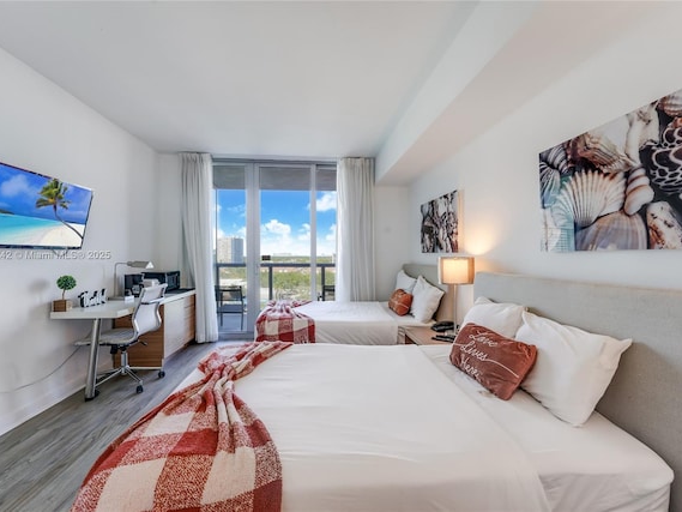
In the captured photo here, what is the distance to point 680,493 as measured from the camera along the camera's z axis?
1.03 meters

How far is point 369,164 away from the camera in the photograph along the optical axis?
14.6ft

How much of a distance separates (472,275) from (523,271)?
0.55 m

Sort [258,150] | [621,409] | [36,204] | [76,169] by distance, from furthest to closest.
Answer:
[258,150] → [76,169] → [36,204] → [621,409]

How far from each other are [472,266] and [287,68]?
2.30 m

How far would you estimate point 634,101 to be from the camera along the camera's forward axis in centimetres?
132

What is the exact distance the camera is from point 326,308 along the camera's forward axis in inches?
143

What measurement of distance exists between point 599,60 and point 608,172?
58cm

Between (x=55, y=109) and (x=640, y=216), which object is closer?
(x=640, y=216)

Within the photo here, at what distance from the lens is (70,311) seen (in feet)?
8.25

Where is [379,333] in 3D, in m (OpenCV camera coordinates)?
(0.39, 0.79, 2.93)

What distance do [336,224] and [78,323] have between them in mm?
3278

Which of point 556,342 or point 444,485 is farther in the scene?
point 556,342

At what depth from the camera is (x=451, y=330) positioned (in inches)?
110

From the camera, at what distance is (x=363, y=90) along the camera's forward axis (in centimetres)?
258

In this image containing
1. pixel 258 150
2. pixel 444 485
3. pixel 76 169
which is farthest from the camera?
pixel 258 150

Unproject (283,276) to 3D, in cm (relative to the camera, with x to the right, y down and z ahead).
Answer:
(-94, 33, 469)

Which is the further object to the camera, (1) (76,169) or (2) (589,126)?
(1) (76,169)

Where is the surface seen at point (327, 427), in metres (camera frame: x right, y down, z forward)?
(-0.05, 0.70, 1.17)

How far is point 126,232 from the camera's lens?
3.57 m

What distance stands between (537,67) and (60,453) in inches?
148

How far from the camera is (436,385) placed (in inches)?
59.8

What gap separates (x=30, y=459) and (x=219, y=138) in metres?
3.37
